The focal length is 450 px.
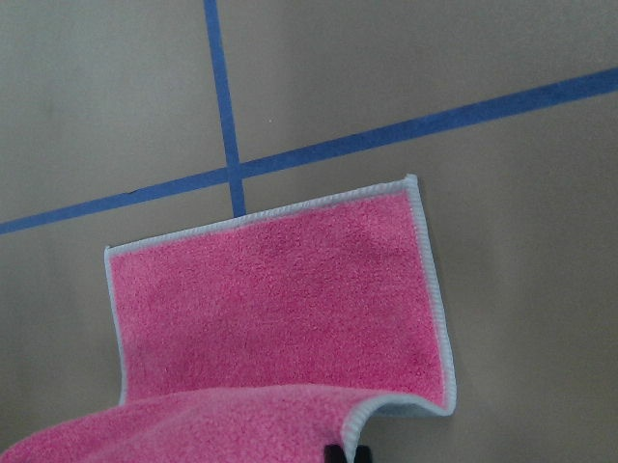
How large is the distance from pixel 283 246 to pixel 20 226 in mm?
268

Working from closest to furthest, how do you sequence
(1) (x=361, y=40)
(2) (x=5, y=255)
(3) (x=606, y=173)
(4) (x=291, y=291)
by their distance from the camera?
(3) (x=606, y=173) → (1) (x=361, y=40) → (4) (x=291, y=291) → (2) (x=5, y=255)

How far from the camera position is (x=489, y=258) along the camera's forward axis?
22.3 centimetres

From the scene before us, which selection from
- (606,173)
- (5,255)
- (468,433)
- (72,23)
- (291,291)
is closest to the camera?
(606,173)

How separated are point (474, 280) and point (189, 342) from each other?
0.628 feet

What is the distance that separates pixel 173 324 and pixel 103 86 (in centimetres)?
19.1

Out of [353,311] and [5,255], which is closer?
[353,311]

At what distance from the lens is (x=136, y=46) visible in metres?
0.327

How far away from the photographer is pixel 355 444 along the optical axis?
0.556 feet

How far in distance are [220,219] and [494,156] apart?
17.2 centimetres

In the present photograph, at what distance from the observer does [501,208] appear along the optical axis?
220 millimetres

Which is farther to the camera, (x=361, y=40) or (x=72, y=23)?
(x=72, y=23)

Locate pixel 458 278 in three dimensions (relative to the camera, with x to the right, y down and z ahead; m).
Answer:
(0.077, 0.025, 0.230)

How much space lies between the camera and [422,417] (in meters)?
0.238

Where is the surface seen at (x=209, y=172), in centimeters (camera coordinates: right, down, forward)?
(-6.7, -3.9, 30.0)

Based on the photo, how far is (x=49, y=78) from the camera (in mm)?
372

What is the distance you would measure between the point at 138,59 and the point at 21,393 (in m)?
0.312

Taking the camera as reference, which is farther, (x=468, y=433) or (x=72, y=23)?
(x=72, y=23)

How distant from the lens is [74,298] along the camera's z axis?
363 mm

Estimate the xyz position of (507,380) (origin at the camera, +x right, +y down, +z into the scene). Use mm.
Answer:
(98, 75, 221)

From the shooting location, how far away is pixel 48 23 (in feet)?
1.217

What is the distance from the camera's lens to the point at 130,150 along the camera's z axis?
13.07 inches

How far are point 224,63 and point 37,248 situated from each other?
0.237 meters
